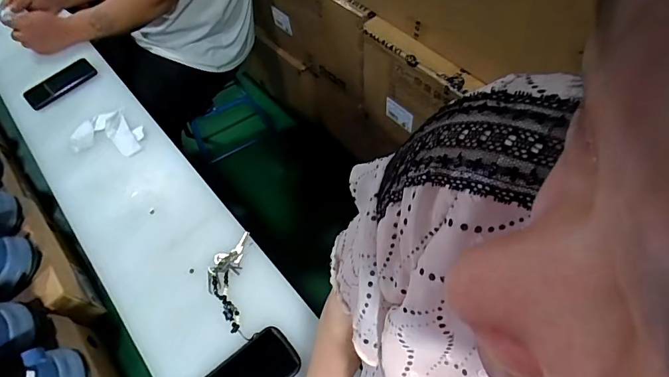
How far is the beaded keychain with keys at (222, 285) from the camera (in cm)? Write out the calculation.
Opposite edges: (246, 231), (235, 333)
Physical size across the view ≈ 16.9 cm
Size in the image = √((246 − 235)² + (333 − 231)²) = 103 px
Focal length ≈ 410 px
Distance = focal length × physical size / size in the image = 410 × 16.9 / 103 = 67.3 cm
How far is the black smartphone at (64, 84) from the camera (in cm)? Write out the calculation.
Opposite edges: (28, 103), (91, 64)
Physical size across the view ≈ 17.4 cm
Size in the image = √((91 − 28)² + (103 − 64)²) = 74 px
Distance = focal length × physical size / size in the image = 410 × 17.4 / 74 = 96.4 cm
